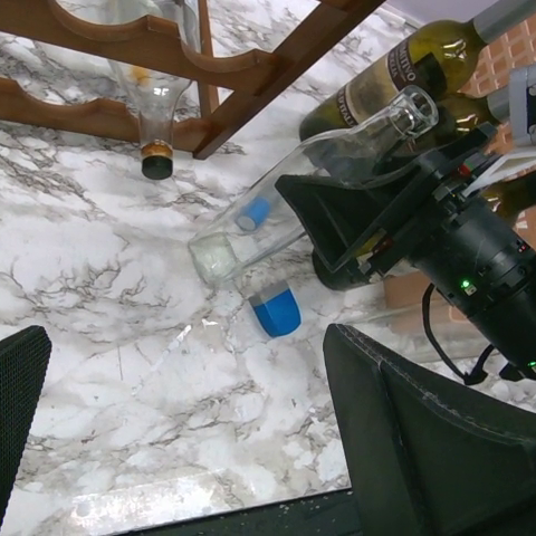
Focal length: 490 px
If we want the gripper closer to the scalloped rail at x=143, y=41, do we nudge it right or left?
left
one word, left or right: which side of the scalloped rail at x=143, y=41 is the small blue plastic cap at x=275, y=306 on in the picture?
right
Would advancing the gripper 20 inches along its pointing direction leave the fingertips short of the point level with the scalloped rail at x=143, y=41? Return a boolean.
False
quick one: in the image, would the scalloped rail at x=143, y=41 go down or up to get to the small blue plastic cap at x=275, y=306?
down
